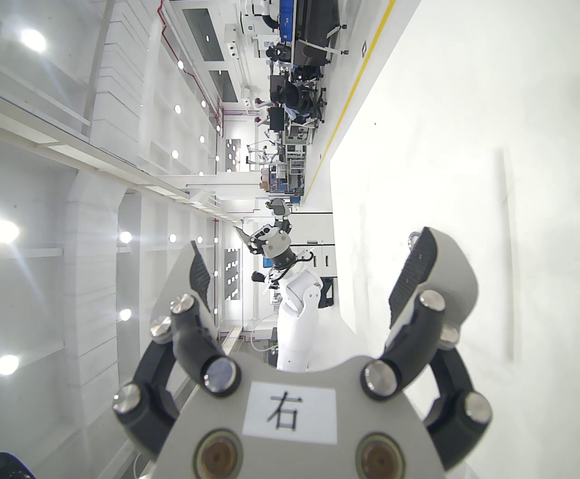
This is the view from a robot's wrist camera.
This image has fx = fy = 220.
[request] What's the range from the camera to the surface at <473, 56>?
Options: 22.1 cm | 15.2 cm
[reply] 22.1 cm
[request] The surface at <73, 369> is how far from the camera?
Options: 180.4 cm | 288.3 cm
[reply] 288.3 cm
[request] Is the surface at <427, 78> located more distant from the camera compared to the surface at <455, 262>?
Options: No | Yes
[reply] Yes
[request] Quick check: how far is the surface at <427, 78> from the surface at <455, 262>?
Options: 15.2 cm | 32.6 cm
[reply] 32.6 cm
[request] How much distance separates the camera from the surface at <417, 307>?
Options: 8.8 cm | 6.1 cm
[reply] 8.8 cm
